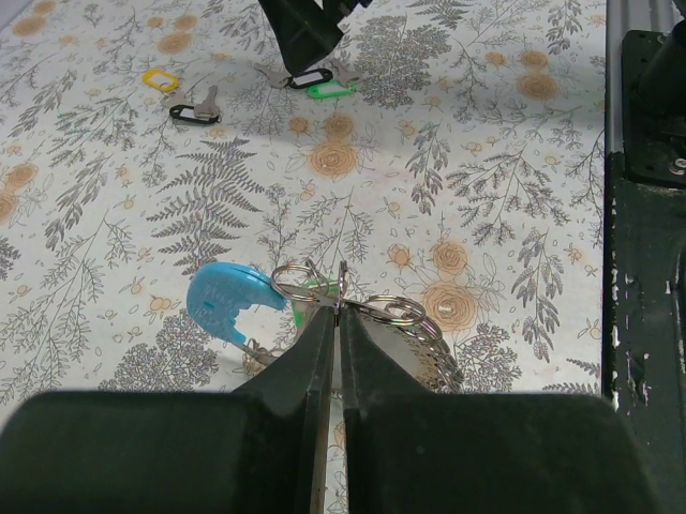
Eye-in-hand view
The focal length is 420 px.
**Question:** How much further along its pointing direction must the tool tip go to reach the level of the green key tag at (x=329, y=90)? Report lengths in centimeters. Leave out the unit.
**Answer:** 32.3

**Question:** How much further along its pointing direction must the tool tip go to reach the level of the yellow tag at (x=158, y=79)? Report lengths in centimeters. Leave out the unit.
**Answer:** 35.5

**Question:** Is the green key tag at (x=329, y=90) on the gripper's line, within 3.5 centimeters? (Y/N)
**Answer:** N

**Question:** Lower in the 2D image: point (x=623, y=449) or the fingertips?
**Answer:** point (x=623, y=449)

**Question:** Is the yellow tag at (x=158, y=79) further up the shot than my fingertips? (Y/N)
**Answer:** Y

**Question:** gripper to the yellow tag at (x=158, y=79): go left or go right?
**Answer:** left

